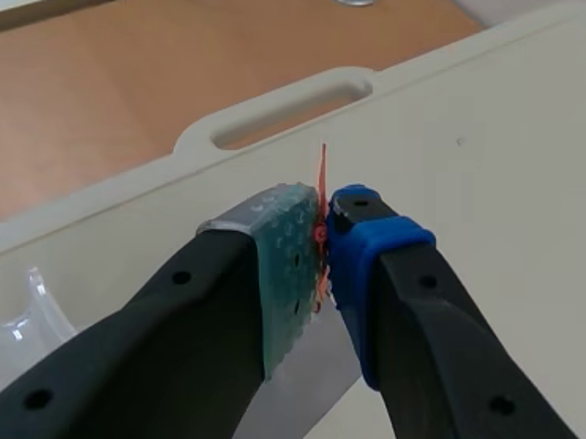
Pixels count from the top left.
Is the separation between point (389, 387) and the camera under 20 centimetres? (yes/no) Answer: Yes
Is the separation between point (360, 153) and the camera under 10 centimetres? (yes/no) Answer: No
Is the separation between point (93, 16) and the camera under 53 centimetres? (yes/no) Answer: No
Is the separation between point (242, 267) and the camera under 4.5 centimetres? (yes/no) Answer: No
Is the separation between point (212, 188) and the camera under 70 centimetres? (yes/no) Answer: Yes
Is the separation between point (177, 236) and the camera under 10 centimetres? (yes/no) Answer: No
